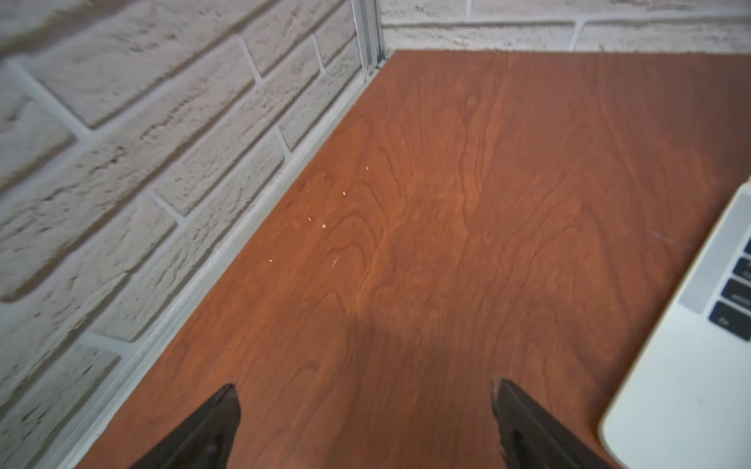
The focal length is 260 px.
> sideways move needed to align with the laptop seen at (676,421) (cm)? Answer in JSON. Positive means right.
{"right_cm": 15.2}
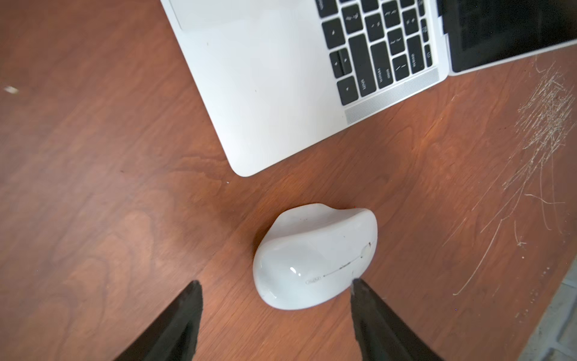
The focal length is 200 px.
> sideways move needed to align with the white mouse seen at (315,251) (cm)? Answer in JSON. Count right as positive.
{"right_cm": 2.4}
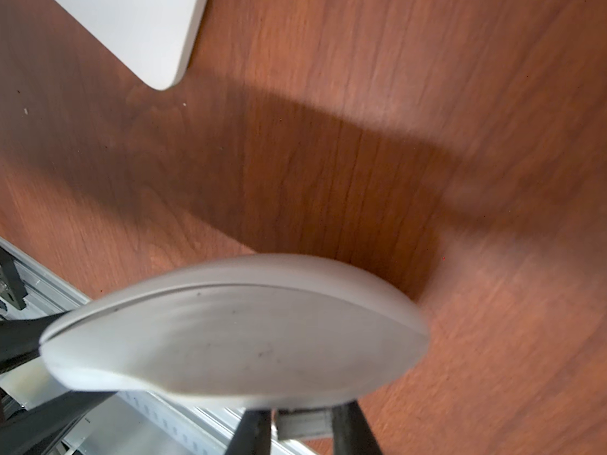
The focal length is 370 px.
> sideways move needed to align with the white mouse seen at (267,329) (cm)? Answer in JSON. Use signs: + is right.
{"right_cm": -1.0}
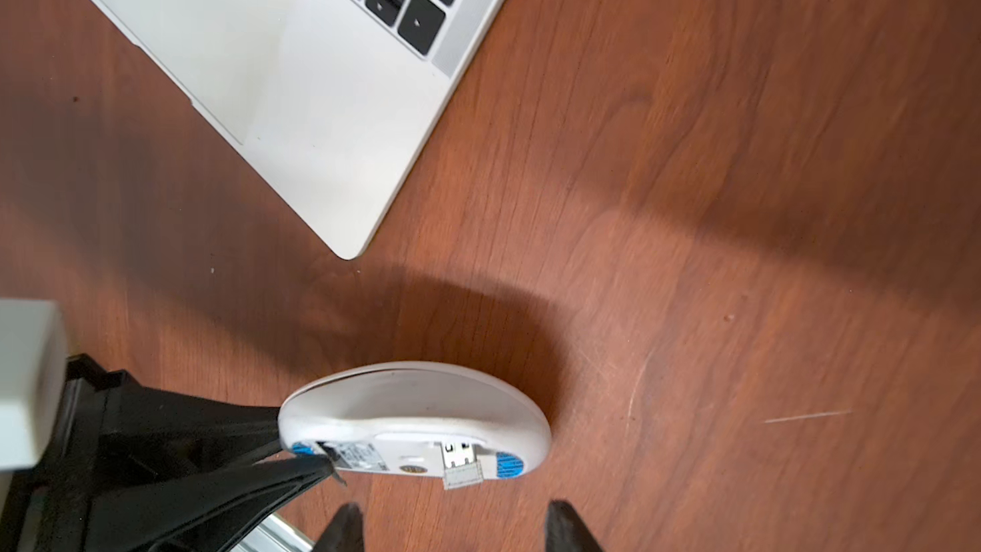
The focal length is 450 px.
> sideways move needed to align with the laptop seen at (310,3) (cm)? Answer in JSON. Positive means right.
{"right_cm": -6.8}
